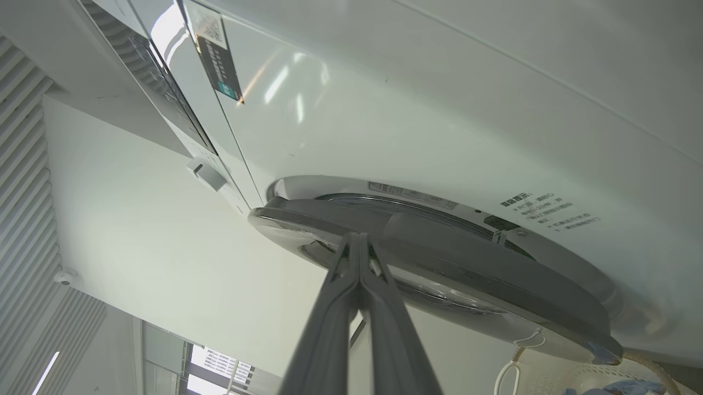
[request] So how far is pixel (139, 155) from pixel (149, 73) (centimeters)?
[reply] about 134 cm
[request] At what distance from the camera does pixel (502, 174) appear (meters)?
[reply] about 0.13 m
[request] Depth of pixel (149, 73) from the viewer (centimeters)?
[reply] about 22 cm
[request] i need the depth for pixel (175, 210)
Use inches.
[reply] about 55 in
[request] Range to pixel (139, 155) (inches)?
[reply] about 50 in
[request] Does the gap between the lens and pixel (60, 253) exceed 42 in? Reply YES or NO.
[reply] YES
